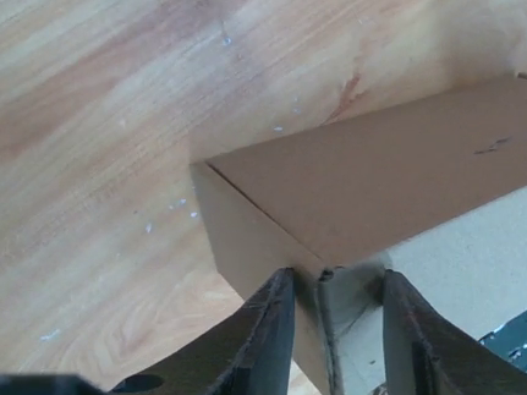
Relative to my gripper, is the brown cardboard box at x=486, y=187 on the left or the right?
Right!
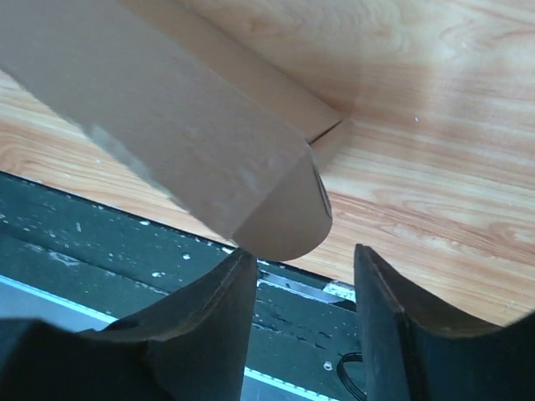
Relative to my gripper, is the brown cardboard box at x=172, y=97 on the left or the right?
Left!
